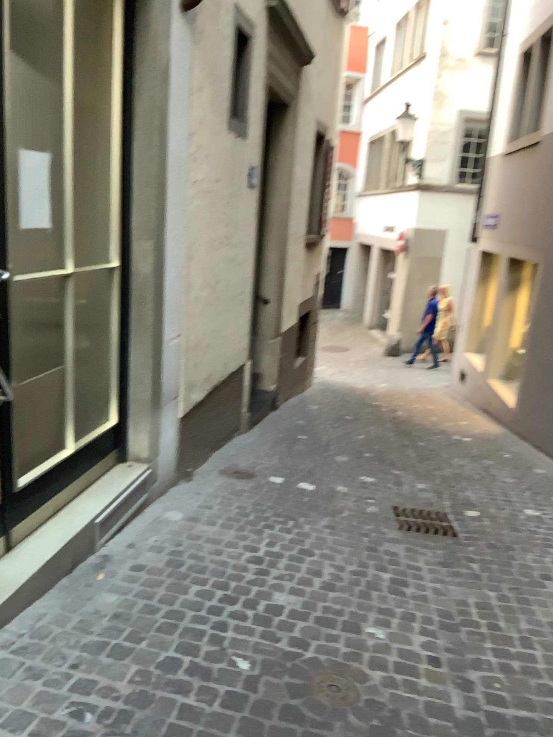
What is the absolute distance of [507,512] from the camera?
4.14 m

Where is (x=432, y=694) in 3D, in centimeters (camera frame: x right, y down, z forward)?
(56, 119, 219)

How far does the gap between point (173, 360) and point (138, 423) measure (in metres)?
0.40

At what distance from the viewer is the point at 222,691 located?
2.02m

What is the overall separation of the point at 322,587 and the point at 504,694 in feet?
2.81

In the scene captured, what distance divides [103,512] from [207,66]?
2.41m

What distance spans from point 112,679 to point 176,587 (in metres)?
0.63

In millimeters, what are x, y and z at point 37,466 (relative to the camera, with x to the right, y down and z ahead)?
(-1007, 449, 2611)

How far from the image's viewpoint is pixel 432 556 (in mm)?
3350

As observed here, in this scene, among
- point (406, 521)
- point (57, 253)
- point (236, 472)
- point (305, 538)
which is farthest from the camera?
point (236, 472)

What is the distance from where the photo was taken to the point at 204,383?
159 inches

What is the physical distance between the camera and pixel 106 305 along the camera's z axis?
10.1 ft

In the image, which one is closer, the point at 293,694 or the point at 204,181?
the point at 293,694

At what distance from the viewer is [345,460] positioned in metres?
4.91

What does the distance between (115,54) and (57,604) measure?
229 cm

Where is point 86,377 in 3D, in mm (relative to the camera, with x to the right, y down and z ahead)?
(-900, 80, 2936)

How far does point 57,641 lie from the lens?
7.04 ft

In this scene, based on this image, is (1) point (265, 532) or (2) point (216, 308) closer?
(1) point (265, 532)

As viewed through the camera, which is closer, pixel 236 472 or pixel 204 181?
pixel 204 181

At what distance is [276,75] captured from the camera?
16.1 feet

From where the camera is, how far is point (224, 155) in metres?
3.76

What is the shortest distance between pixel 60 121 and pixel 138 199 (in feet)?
2.50

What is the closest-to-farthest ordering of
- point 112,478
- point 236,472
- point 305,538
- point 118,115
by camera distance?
point 118,115 < point 112,478 < point 305,538 < point 236,472
